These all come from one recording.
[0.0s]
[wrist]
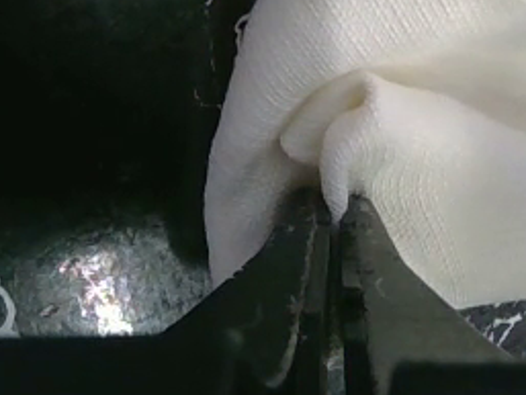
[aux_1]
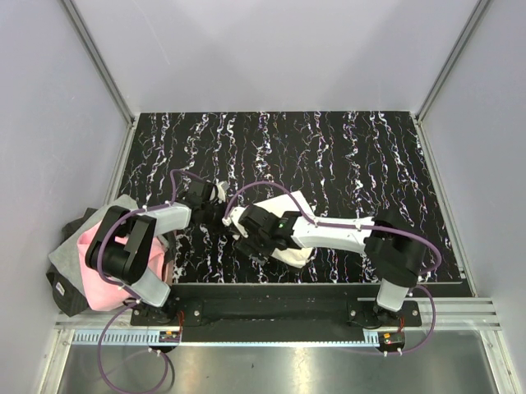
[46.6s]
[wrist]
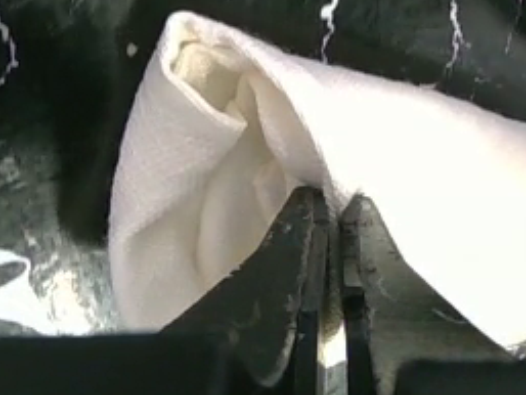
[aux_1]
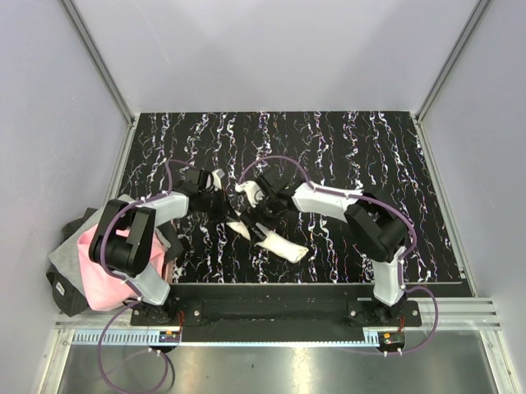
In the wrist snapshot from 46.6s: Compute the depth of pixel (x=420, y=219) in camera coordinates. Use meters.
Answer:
0.190 metres
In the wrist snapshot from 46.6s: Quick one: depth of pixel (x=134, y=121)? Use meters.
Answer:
0.139 metres
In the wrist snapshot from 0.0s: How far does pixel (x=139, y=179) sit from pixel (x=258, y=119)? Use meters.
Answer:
0.021 metres
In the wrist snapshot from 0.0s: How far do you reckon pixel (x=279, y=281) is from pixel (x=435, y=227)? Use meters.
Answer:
0.066 metres
